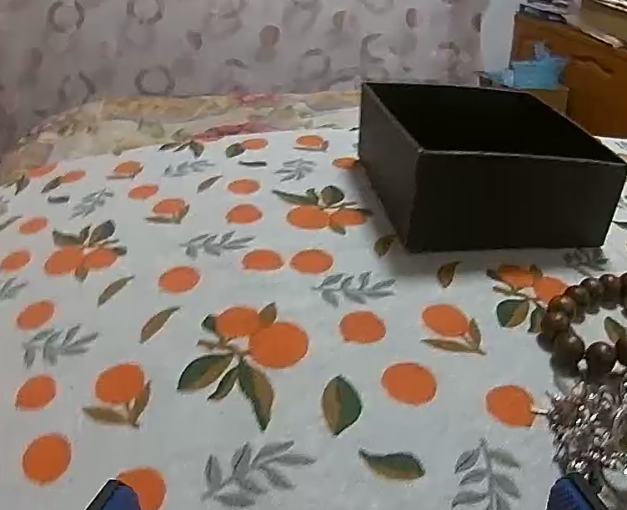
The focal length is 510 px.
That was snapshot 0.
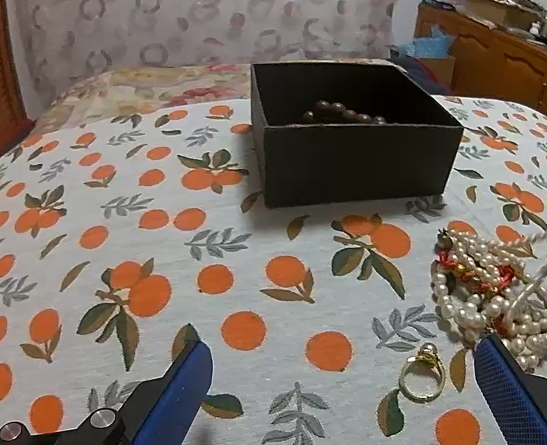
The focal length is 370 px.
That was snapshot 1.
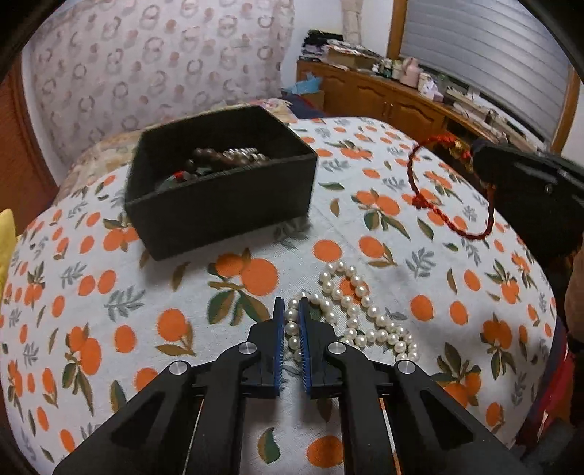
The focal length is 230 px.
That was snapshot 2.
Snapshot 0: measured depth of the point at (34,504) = 14 cm
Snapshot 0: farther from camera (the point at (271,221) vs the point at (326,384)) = the point at (271,221)
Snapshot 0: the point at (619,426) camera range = 16 cm
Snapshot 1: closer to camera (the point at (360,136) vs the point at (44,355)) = the point at (44,355)
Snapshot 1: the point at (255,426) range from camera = 13 cm
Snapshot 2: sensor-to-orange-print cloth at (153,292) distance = 13 cm
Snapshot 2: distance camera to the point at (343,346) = 8 cm
